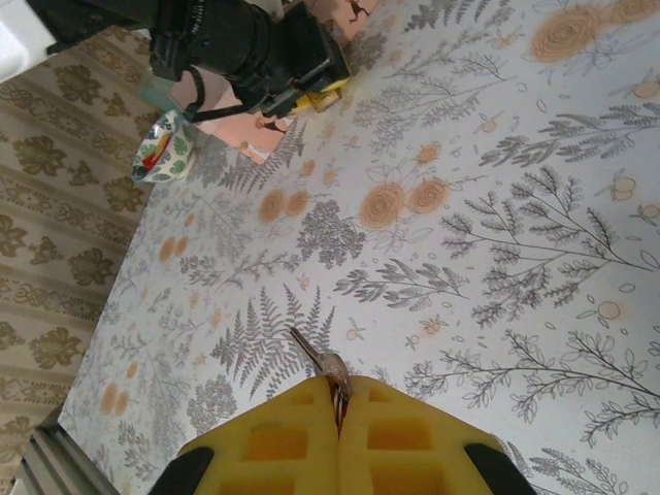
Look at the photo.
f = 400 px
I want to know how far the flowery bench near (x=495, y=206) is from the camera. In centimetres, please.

25.8

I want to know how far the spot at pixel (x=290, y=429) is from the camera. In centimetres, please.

7.1

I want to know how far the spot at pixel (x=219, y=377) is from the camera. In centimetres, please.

37.6

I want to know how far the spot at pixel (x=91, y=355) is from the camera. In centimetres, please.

59.6

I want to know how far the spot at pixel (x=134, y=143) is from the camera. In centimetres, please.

74.6

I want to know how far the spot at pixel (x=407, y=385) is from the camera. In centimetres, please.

25.1

